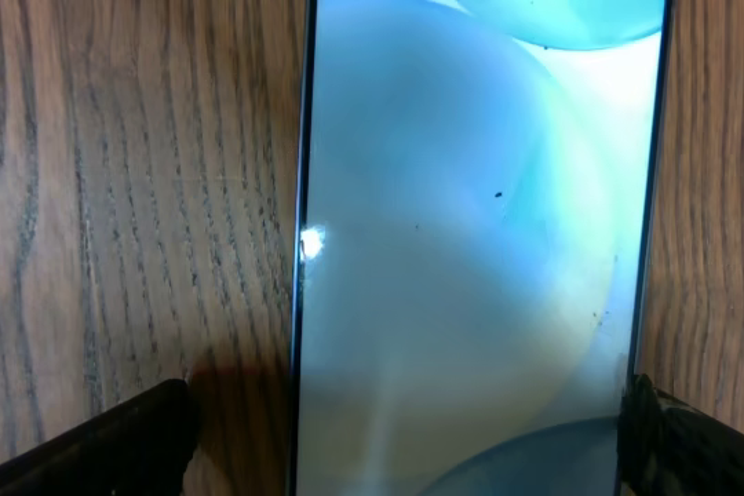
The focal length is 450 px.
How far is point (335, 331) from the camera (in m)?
0.100
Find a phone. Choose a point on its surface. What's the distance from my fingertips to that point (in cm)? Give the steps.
Where the fingertips would meet: pixel (410, 407), depth ≈ 9.5 cm
Phone: pixel (482, 110), depth ≈ 9.8 cm
Forward = object depth − fingertip depth = 9.8 − 9.5 = 0.3 cm
Right of the fingertips ≈ 1.6 cm
Down from the fingertips ≈ -6.4 cm
Distance = √(forward² + right² + down²) = √(0.3² + 1.6² + (-6.4)²) = 6.6 cm
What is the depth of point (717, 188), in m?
0.114
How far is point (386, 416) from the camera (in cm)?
10.2
